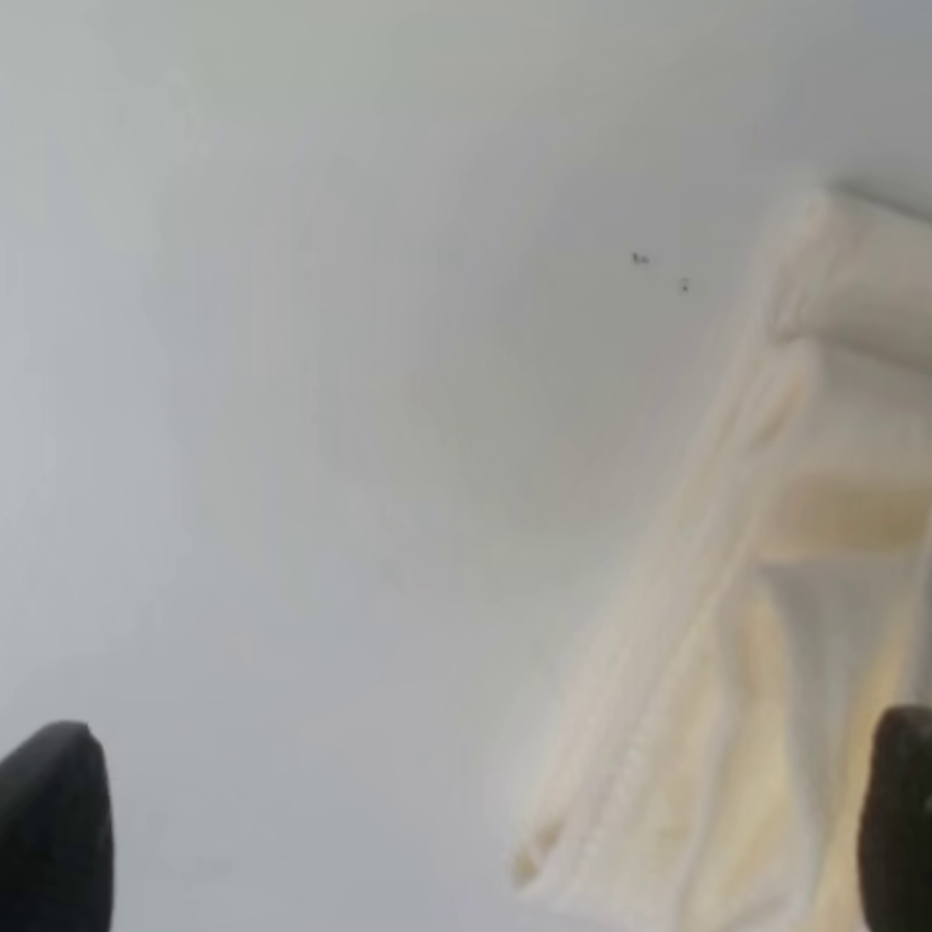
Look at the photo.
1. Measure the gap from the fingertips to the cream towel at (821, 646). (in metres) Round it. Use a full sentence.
The cream towel at (821, 646) sits 0.10 metres from the gripper's fingertips.
